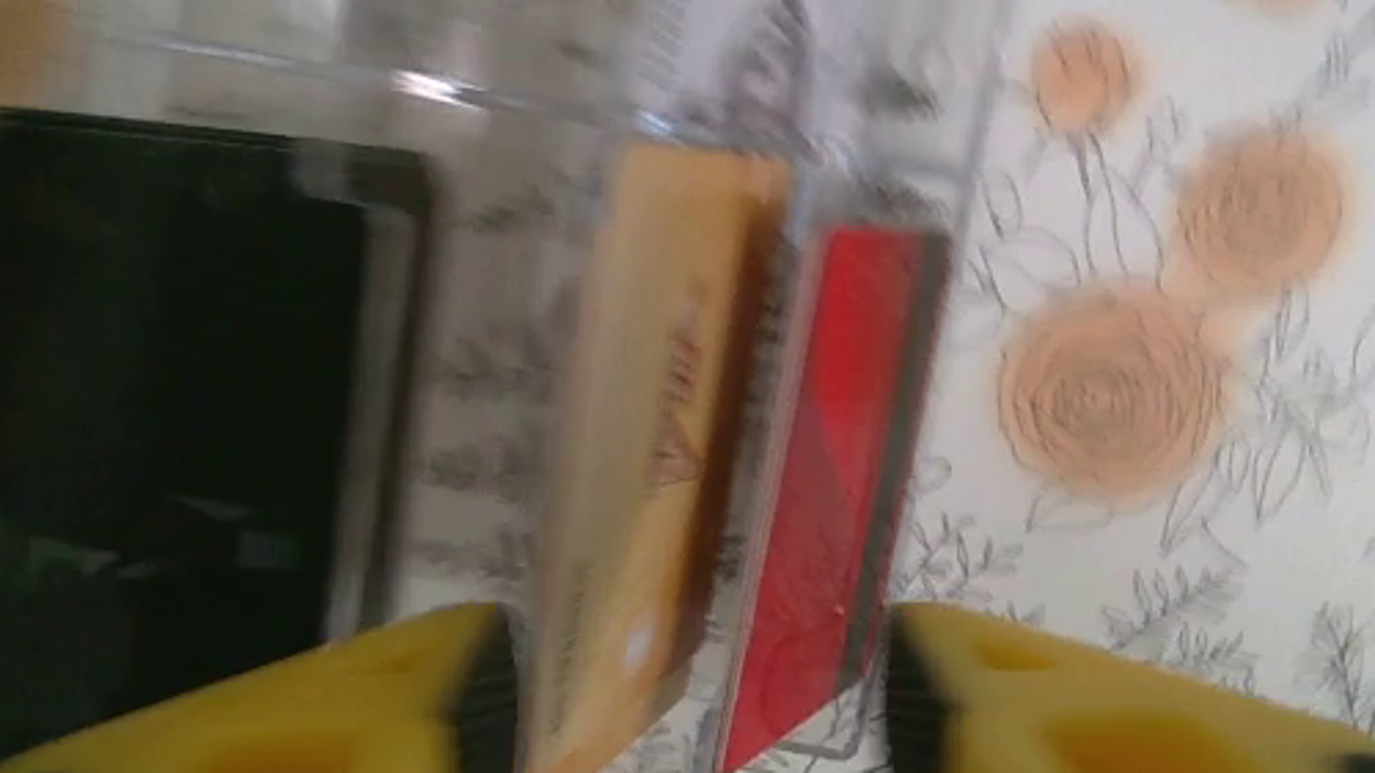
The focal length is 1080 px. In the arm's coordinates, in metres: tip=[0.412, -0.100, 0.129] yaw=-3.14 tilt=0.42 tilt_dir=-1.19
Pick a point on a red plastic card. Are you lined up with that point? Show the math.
Red plastic card: at (831, 482)
Going straight down, the gripper lands at: (765, 475)
Gap right in the image ≈ 0.008 m
Gap up in the image ≈ -0.006 m
Image right, in the arm's axes = (cos(yaw), sin(yaw)) = (cos(-3.14), sin(-3.14)) = (-1.000, -0.002)
Image up, in the arm's axes = (-sin(yaw), cos(yaw)) = (0.002, -1.000)
Move = gap right × image right + gap up × image up = 0.008 × (-1.000, -0.002) + (-0.006) × (0.002, -1.000) = (-0.008, 0.006) m
Goal = tip + move = (0.412, -0.100) + (-0.008, 0.006) = (0.404, -0.094) m
Length of the move = √((-0.008)² + 0.006²) = 0.010 m
Lined up (within 0.02 m)? 0.010 < 0.02, so yes
